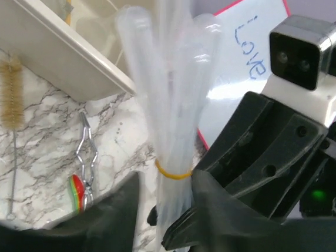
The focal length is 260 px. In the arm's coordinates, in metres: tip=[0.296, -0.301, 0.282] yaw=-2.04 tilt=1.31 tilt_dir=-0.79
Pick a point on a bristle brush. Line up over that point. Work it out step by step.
Bristle brush: at (10, 100)
Going straight down, the gripper lands at: (13, 199)
Offset right in the picture ≈ -0.028 m
Offset up in the picture ≈ 0.121 m
Picture right, in the arm's axes = (cos(yaw), sin(yaw)) = (cos(-2.04), sin(-2.04)) = (-0.452, -0.892)
Picture up, in the arm's axes = (-sin(yaw), cos(yaw)) = (0.892, -0.452)
Move = offset right × picture right + offset up × picture up = -0.028 × (-0.452, -0.892) + 0.121 × (0.892, -0.452) = (0.121, -0.030) m
Goal = tip + move = (0.296, -0.301) + (0.121, -0.030) = (0.417, -0.331) m
Length of the move = √(0.121² + (-0.030)²) = 0.125 m
Already lined up (within 0.02 m)? 0.125 ≥ 0.02, so no
